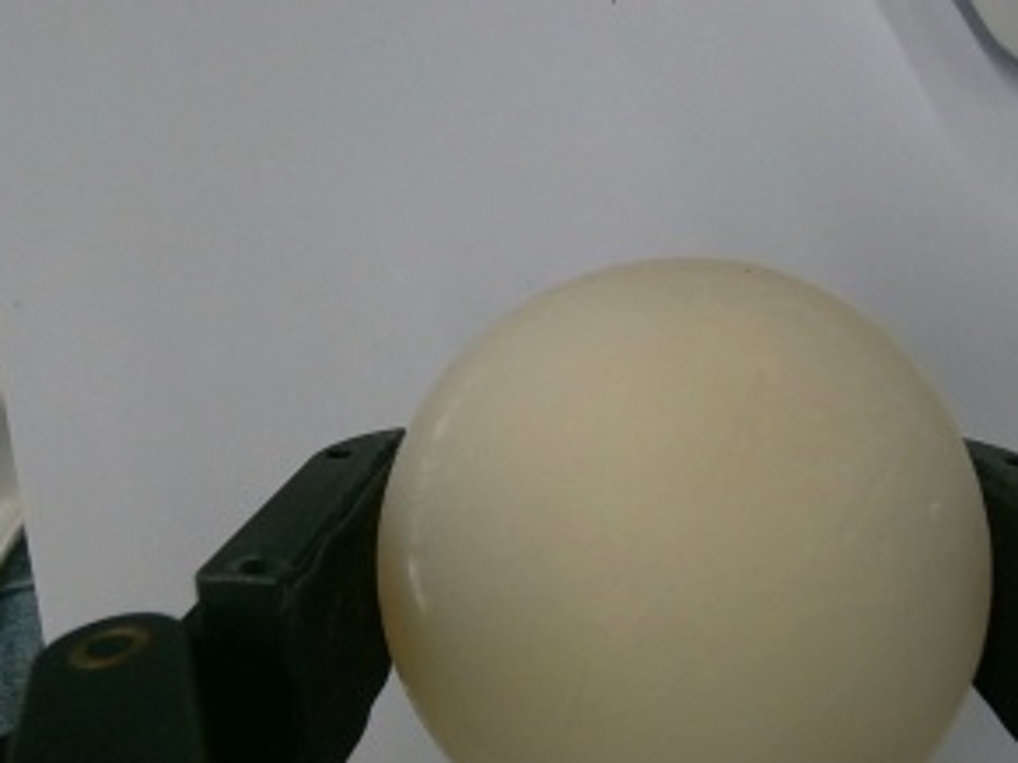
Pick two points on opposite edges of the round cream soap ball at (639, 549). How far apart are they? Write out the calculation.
True span ≈ 6.3 cm
Edge pixels: (383, 549), (988, 549)
Span in pixels = 988 − 383 = 605 px
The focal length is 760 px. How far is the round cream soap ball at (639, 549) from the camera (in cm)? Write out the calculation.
Depth = focal length × true span / span in pixels = 760 × 6.3 / 605 = 7.9 cm
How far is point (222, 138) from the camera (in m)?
0.184
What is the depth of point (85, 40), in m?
0.194
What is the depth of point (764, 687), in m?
0.071
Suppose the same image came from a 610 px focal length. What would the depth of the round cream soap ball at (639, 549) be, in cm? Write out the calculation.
Depth = focal length × true span / span in pixels = 610 × 6.3 / 605 = 6.4 cm
